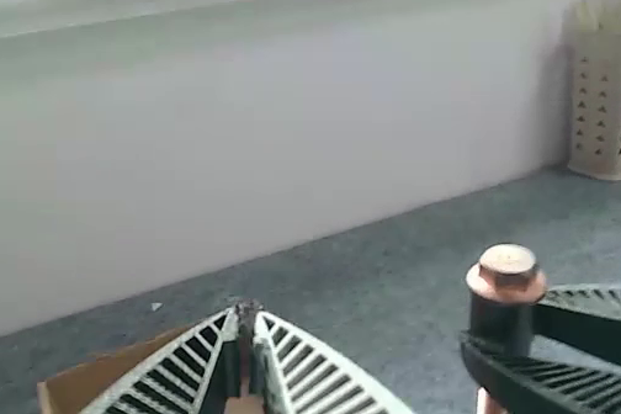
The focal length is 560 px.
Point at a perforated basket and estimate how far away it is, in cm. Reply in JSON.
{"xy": [620, 90], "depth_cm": 55.5}
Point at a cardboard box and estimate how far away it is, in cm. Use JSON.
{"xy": [64, 393], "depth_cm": 35.2}
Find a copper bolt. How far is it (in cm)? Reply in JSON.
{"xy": [508, 276], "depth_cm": 15.6}
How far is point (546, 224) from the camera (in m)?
0.541
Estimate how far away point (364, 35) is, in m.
0.494
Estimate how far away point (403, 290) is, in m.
0.471
